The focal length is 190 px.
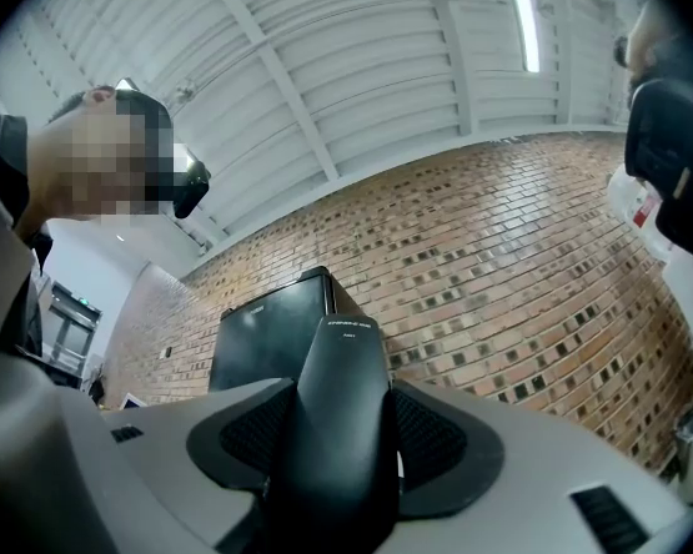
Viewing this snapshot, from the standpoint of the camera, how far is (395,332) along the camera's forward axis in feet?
2.30

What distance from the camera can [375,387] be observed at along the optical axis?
105mm

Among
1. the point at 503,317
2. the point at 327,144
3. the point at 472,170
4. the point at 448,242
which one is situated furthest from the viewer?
the point at 327,144

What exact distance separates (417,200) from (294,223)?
923 millimetres

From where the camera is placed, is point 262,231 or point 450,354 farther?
point 262,231

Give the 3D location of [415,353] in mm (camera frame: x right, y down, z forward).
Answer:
(251, 278, 630)

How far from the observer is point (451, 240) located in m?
0.83

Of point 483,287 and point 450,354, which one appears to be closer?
point 450,354

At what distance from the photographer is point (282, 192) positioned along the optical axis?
5.911 feet

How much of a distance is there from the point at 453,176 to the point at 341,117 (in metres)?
1.08

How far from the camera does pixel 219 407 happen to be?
0.06 metres

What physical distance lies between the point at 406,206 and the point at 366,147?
973 mm

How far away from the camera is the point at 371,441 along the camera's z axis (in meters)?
0.08

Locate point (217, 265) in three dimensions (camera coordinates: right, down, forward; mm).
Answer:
(-1256, -128, 1637)

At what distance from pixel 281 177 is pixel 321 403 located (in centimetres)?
199.9

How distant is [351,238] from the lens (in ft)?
3.57

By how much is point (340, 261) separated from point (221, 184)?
5.233ft

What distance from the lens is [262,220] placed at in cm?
169.0

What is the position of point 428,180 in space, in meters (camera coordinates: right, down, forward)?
(0.550, -0.656, 1.138)

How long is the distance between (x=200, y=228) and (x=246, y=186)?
0.75 m

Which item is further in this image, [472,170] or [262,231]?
[262,231]

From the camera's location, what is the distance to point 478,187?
0.94 meters

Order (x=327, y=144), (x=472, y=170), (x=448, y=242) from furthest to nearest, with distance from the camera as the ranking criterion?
(x=327, y=144) > (x=472, y=170) > (x=448, y=242)
